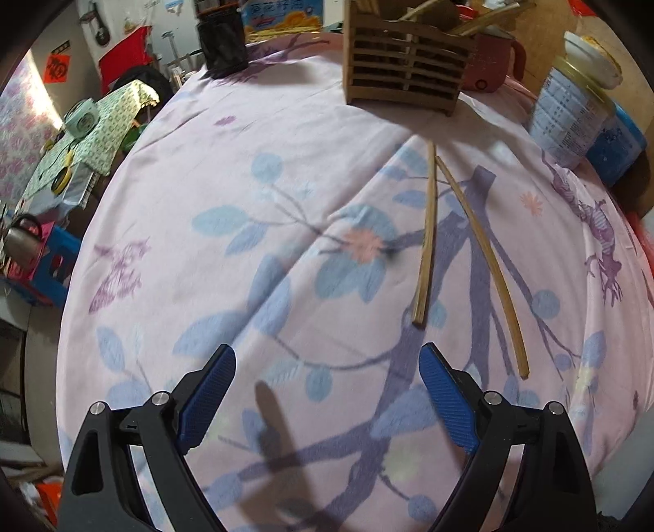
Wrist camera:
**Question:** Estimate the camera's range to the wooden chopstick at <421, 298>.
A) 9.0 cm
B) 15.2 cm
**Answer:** B

